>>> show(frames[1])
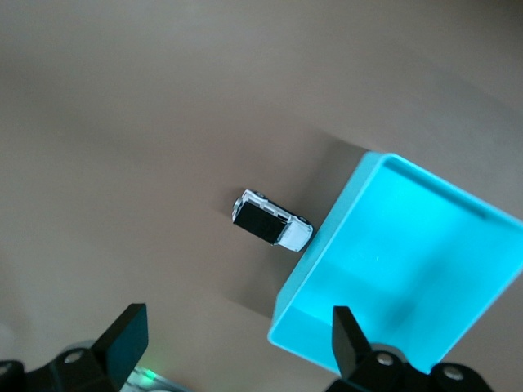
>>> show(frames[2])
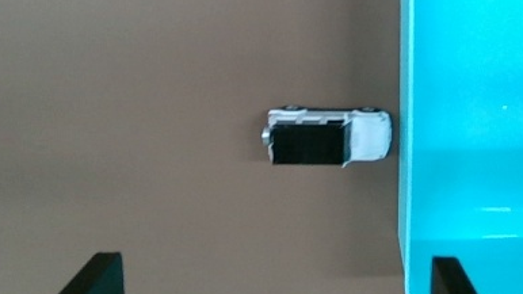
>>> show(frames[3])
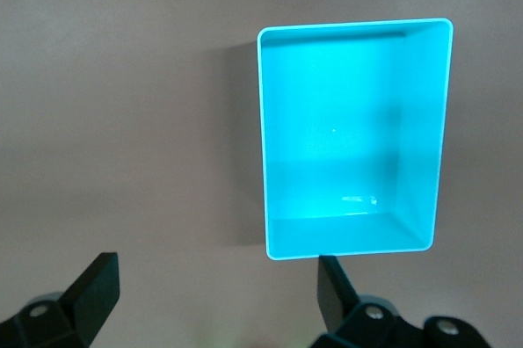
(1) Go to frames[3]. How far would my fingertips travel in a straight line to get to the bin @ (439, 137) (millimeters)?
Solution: 349
